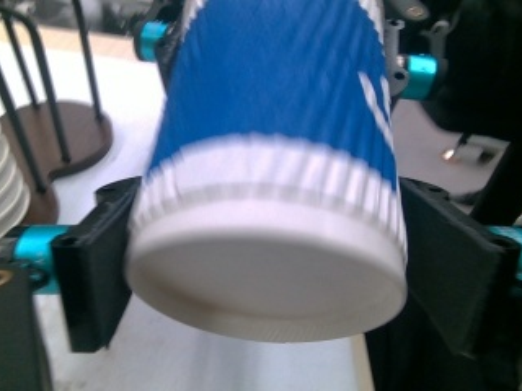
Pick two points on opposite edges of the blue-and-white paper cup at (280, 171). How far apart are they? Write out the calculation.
True size ~ 5.9 cm
Edges: (149, 171), (395, 171)
Size in pixels = 395 - 149 = 246 px
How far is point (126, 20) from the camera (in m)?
1.76
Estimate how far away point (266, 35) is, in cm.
9.0
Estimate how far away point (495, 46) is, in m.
0.26
